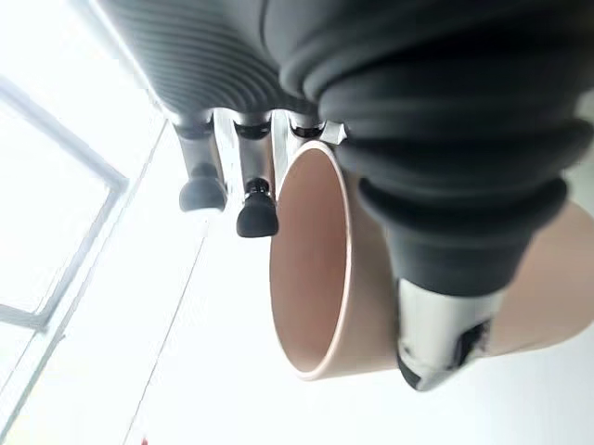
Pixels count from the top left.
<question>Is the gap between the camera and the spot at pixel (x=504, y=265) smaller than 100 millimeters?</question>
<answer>yes</answer>
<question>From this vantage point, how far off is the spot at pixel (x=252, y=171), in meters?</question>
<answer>Roughly 0.153 meters.</answer>
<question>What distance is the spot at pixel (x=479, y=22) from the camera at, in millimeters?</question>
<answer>The depth is 42 millimeters.</answer>
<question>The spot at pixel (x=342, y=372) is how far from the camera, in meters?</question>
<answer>I'd estimate 0.118 meters.</answer>
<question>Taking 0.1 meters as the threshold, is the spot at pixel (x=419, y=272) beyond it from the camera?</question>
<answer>no</answer>
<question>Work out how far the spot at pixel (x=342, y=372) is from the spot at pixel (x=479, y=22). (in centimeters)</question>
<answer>The distance is about 11.5 centimeters.</answer>
